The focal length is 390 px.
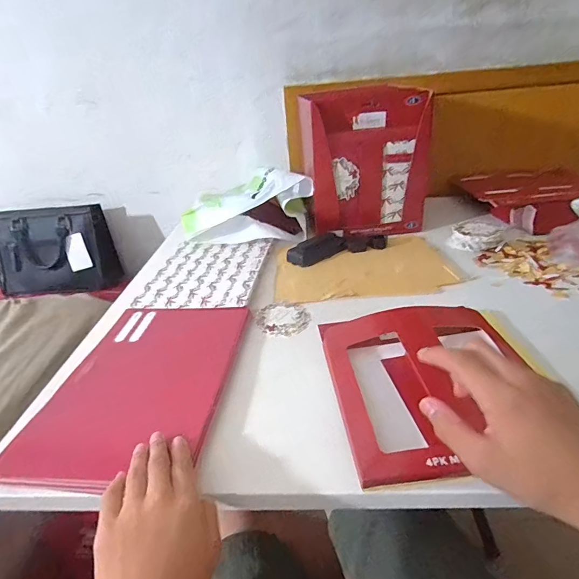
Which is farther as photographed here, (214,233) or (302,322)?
(214,233)

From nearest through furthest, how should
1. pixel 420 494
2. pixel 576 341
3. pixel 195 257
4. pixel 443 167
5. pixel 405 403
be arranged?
pixel 420 494 < pixel 405 403 < pixel 576 341 < pixel 195 257 < pixel 443 167

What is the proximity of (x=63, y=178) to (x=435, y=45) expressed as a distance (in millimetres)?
951

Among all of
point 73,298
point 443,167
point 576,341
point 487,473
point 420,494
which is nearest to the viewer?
point 487,473

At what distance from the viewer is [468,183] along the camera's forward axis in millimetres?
846

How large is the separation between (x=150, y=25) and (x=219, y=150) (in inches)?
11.32

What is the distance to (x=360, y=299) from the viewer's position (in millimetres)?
542

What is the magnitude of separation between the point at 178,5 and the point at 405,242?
686mm

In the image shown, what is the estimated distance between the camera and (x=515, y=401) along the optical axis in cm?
23.3

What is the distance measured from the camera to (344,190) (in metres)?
0.692

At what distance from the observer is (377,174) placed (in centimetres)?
68.4

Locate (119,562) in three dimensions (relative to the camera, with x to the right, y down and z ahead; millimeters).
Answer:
(-105, 168, 241)

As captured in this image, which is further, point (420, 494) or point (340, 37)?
point (340, 37)

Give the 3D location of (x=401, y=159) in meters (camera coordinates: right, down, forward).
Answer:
(0.194, -0.223, 0.675)

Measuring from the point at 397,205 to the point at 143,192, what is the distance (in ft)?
2.088

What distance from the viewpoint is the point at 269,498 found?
12.55 inches

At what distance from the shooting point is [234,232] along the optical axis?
2.405 feet

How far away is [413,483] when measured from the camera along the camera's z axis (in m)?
0.299

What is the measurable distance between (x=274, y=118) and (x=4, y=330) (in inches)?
27.75

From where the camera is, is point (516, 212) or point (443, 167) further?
point (443, 167)

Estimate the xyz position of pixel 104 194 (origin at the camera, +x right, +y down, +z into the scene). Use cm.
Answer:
(-46.6, -24.0, 98.8)

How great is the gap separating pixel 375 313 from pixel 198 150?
2.170 feet

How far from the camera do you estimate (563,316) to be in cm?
47.2
